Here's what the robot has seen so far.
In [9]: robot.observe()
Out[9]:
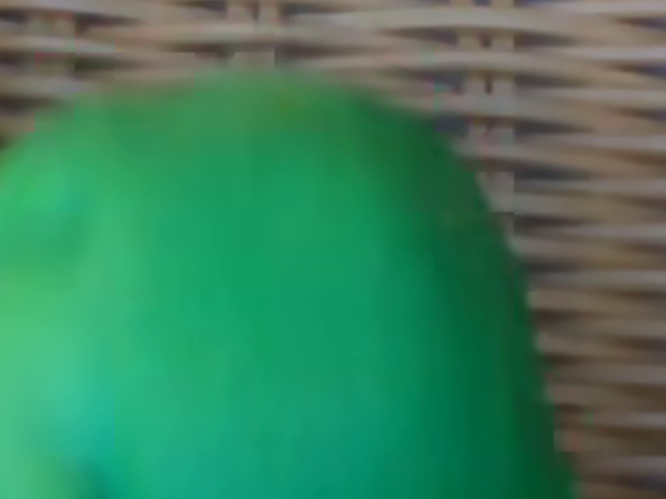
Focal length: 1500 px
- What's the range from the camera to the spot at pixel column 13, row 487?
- 3.7 inches
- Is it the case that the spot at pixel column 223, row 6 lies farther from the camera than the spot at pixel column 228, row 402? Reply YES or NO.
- YES
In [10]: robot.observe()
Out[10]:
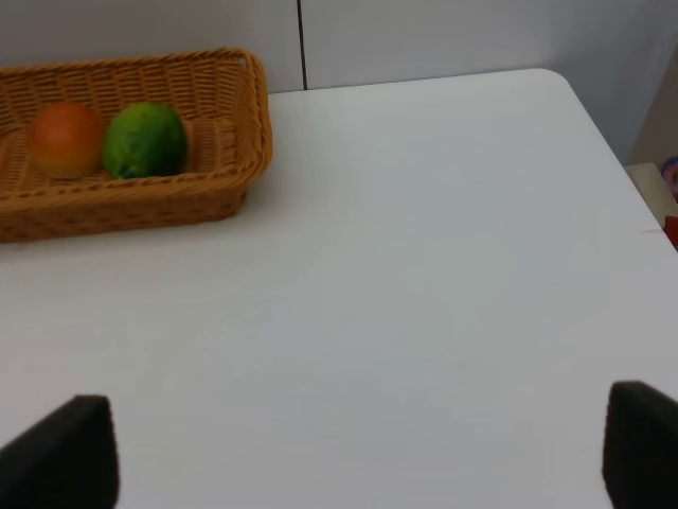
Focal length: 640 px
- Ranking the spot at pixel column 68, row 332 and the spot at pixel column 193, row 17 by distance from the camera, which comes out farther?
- The spot at pixel column 193, row 17
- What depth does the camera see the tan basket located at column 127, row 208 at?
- 19.1 inches
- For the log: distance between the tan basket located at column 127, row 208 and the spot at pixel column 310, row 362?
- 7.4 inches
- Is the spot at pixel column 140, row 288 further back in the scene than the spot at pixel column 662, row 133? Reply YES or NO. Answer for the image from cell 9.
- NO
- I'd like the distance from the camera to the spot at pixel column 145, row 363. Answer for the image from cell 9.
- 3.9 inches
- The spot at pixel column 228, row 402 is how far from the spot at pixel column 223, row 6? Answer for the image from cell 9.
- 3.3 inches
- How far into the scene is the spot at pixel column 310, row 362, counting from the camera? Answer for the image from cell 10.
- 16.7 inches
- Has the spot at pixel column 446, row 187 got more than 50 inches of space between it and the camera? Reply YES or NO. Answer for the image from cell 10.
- NO
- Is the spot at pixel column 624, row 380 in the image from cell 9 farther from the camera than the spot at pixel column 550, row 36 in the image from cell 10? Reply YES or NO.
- NO
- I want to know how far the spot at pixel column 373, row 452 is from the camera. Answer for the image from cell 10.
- 14.9 inches
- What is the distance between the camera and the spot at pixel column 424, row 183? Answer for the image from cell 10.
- 21.5 inches
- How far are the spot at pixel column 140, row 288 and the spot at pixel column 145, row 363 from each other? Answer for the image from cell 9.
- 0.2 inches
